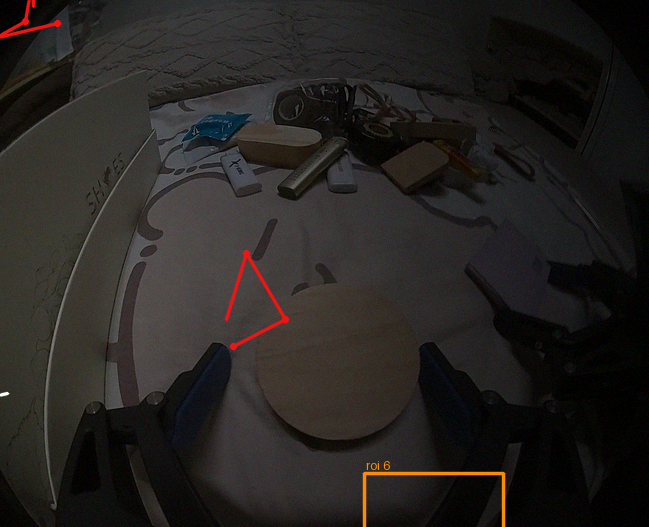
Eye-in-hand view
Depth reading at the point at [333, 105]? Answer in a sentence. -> Relative to the camera, the point at [333, 105] sits at a depth of 20.2cm.
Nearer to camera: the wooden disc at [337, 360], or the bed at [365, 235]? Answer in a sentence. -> Looking at the wooden disc at [337, 360] and the bed at [365, 235], what sits nearer the lens is the wooden disc.
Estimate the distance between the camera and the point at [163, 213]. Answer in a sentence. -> In camera coordinates, the point at [163, 213] has a depth of 16.3cm.
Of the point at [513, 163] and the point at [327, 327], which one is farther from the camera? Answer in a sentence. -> Between the point at [327, 327] and the point at [513, 163], the one lying at greater depth is the point at [513, 163].
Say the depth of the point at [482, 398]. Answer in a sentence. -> Relative to the camera, the point at [482, 398] sits at a depth of 6.5cm.
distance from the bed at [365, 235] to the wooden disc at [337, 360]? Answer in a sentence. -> The Euclidean distance from the bed at [365, 235] to the wooden disc at [337, 360] measures 8.9cm.
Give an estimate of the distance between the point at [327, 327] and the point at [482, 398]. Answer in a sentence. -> The distance separating the point at [327, 327] and the point at [482, 398] is roughly 6.6cm.
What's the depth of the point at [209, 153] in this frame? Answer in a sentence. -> Relative to the camera, the point at [209, 153] sits at a depth of 22.1cm.
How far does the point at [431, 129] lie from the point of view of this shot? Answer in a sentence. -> In camera coordinates, the point at [431, 129] has a depth of 21.0cm.
